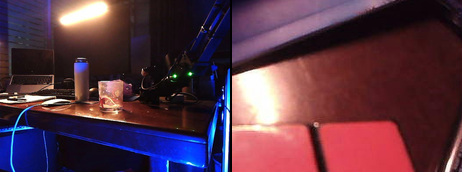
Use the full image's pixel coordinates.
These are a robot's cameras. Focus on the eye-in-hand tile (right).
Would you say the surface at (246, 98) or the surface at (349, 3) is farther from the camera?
surface at (349, 3)
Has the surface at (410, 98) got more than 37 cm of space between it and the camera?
no
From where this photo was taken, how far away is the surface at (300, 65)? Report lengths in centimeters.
17.1
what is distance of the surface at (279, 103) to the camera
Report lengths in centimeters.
15.6
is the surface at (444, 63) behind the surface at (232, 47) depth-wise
yes
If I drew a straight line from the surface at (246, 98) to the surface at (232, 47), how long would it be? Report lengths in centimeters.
2.5
